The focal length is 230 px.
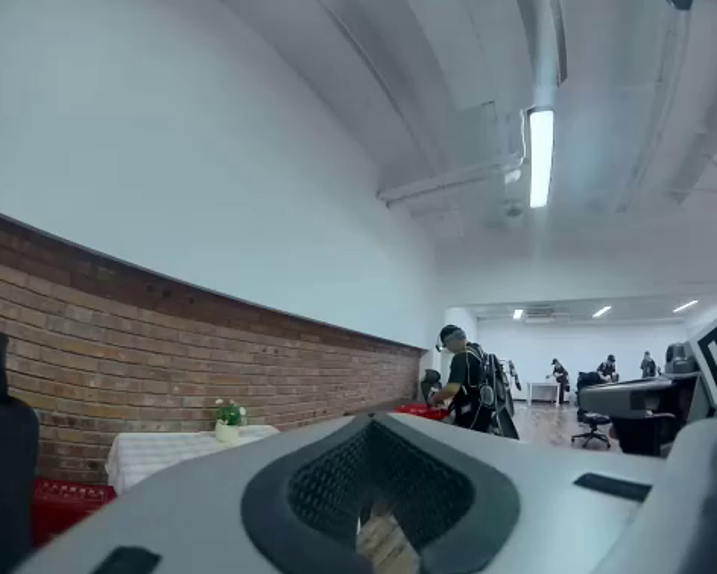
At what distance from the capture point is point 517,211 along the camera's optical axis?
87.55 inches

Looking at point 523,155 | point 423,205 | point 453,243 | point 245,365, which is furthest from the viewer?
point 453,243

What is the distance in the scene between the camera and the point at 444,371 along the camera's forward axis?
3.504 metres

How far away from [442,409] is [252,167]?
244.3 centimetres

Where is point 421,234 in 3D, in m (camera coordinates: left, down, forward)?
(-0.893, -0.757, 3.197)

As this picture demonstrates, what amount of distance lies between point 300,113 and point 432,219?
86.56 inches

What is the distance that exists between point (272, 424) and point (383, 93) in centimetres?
245.1

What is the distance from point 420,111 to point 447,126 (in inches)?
11.94

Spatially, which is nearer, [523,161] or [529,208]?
[523,161]

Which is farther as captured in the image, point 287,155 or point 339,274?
point 339,274

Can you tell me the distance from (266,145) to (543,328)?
25.359 feet

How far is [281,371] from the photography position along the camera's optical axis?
4.314 feet

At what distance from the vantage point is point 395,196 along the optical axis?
2.220m

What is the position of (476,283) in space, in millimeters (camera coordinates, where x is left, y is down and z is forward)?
(-1736, -76, 3177)

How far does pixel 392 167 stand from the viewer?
7.482 ft

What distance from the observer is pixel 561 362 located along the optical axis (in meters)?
5.096

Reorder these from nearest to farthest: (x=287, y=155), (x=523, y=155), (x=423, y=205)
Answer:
1. (x=287, y=155)
2. (x=523, y=155)
3. (x=423, y=205)

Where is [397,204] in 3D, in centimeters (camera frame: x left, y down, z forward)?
(-39.7, -86.5, 232.2)

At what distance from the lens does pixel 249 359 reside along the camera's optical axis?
1.156 meters

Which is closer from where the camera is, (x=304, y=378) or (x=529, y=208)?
(x=304, y=378)

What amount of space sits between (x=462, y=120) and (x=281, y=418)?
2.756 metres

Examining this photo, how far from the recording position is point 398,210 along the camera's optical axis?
2606 millimetres

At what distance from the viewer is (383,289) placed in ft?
7.094
